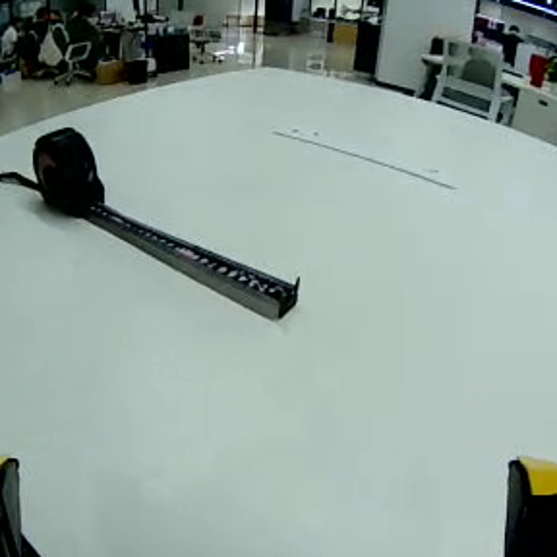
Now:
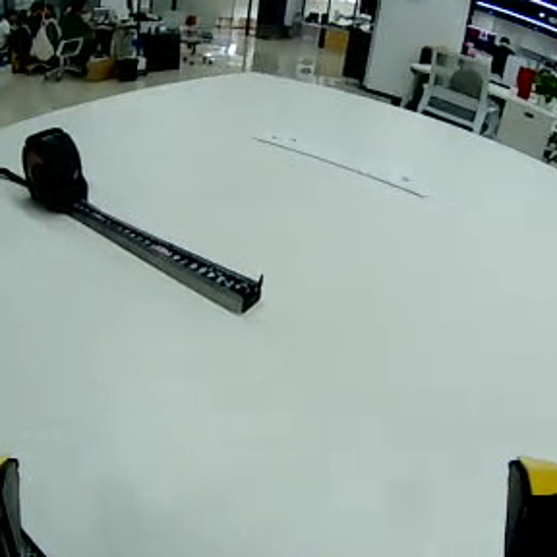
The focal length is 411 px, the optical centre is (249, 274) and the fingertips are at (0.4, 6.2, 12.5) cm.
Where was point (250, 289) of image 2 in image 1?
[286, 292]
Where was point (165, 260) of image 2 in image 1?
[191, 263]
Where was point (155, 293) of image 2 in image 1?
[181, 298]
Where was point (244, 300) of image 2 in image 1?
[281, 305]
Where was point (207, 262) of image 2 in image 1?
[238, 265]
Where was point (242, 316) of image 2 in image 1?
[278, 322]
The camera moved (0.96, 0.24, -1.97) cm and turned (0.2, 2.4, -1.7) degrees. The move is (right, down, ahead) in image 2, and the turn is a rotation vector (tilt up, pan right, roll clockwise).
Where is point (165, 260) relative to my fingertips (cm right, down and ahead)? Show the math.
Match in image 1: (191, 263)
Lens distortion: small
With the camera's turn undone = (191, 263) rotated by (-0.2, -2.4, 1.7) degrees = (174, 262)
Disparity in x = 174 − 165 = 9 px, too small to triangulate
Depth ≈ 36.3 cm
Right of the camera ≈ -7.6 cm
Down from the camera ≈ -1.3 cm
From the fingertips = (right, down, depth) − fingertips = (-7.6, -1.3, 36.3) − (0.4, 6.2, 12.5) = (-8.0, -7.5, 23.8) cm
Would closing now pinch that exact spot? no
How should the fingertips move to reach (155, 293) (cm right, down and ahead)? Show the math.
Match in image 1: (181, 298)
Lens distortion: small
With the camera's turn undone = (181, 298) rotated by (-0.2, -2.4, 1.7) degrees = (162, 297)
Disparity in x = 162 − 155 = 7 px, too small to triangulate
Depth ≈ 34.2 cm
Right of the camera ≈ -8.0 cm
Down from the camera ≈ 1.6 cm
From the fingertips = (right, down, depth) − fingertips = (-8.0, 1.6, 34.2) − (0.4, 6.2, 12.5) = (-8.4, -4.6, 21.7) cm
Would closing now pinch that exact spot? no
